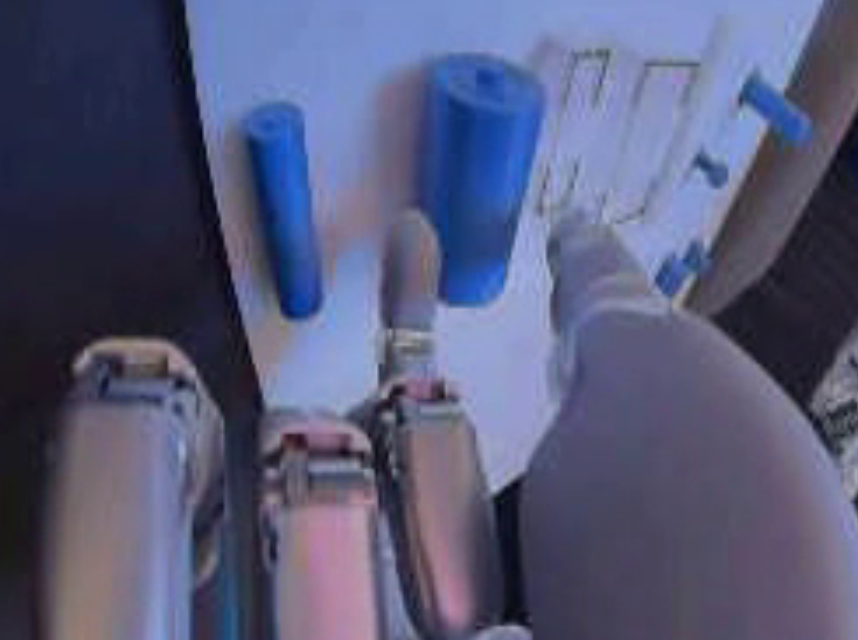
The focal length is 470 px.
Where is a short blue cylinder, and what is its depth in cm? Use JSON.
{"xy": [485, 117], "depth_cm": 11.4}
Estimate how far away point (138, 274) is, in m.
0.104
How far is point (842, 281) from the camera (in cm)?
137.3
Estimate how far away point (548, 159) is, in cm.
17.0
